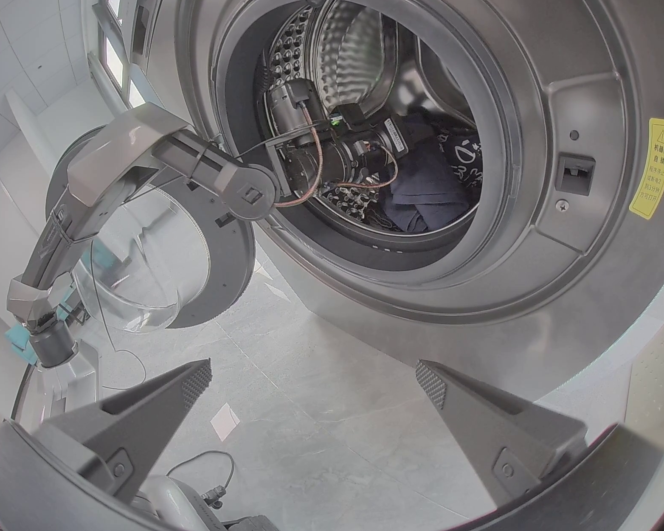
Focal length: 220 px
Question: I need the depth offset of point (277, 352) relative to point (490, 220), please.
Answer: 49.2 centimeters

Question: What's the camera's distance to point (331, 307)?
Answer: 49.9 centimeters

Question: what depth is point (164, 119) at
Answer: 15.0 centimeters

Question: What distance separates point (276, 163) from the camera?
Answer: 20.0 centimeters

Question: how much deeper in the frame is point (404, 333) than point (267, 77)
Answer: 15.5 centimeters

